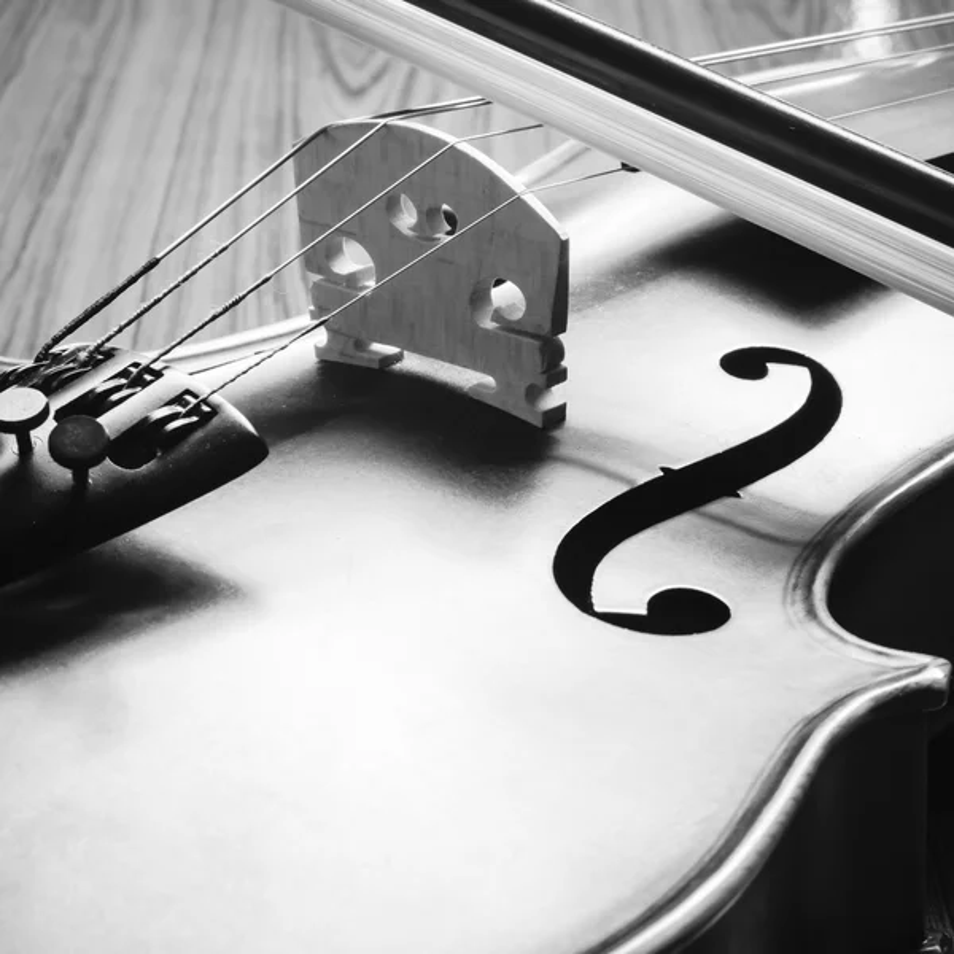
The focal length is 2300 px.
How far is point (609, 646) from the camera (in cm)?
25.6
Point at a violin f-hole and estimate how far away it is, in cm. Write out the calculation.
Position in the image: (694, 496)
Endpoints: (589, 614), (821, 366)
Apparent span = sqrt((821 - 589)**2 + (614 - 366)**2) = 340 px
Physical span ~ 4.2 cm
Depth = focal length * physical span / apparent span = 2300 * 4.2 / 340 = 28.4 cm
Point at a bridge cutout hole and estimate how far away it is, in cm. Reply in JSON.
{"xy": [422, 221], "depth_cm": 31.2}
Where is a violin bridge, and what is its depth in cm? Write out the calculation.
Position in the image: (461, 274)
Endpoints: (309, 143), (563, 404)
Apparent span = sqrt((563 - 309)**2 + (404 - 143)**2) = 364 px
Physical span ~ 4.9 cm
Depth = focal length * physical span / apparent span = 2300 * 4.9 / 364 = 31.0 cm
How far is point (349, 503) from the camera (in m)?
0.285
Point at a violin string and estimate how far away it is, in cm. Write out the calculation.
Position in the image: (231, 202)
Endpoints: (34, 358), (482, 97)
Apparent span = sqrt((482 - 34)**2 + (358 - 97)**2) = 518 px
Physical span ~ 6.5 cm
Depth = focal length * physical span / apparent span = 2300 * 6.5 / 518 = 28.9 cm
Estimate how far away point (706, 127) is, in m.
0.283
